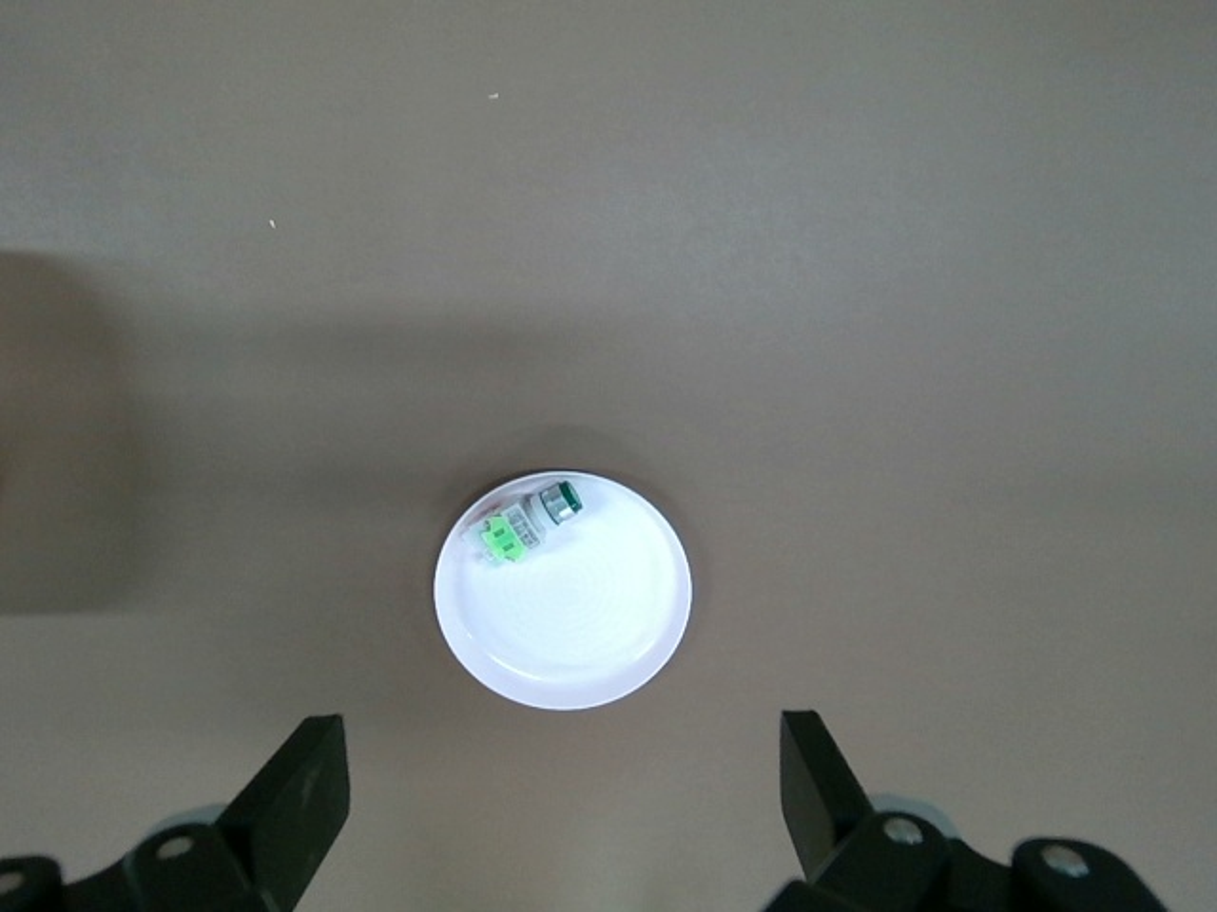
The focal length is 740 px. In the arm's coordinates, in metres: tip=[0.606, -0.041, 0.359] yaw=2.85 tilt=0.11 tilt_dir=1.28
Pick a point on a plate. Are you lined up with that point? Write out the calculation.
Plate: pixel (573, 637)
Where the gripper would land: (592, 430)
Offset right in the image ≈ -0.016 m
Offset up in the image ≈ -0.157 m
Image right, in the arm's axes = (cos(yaw), sin(yaw)) = (cos(2.85), sin(2.85)) = (-0.958, 0.287)
Image up, in the arm's axes = (-sin(yaw), cos(yaw)) = (-0.287, -0.958)
Move = offset right × image right + offset up × image up = -0.016 × (-0.958, 0.287) + (-0.157) × (-0.287, -0.958) = (0.060, 0.146) m
Goal = tip + move = (0.606, -0.041) + (0.060, 0.146) = (0.666, 0.105) m
Distance to move = √(0.060² + 0.146²) = 0.158 m
Lined up (within 0.02 m)? 0.158 ≥ 0.02, so no
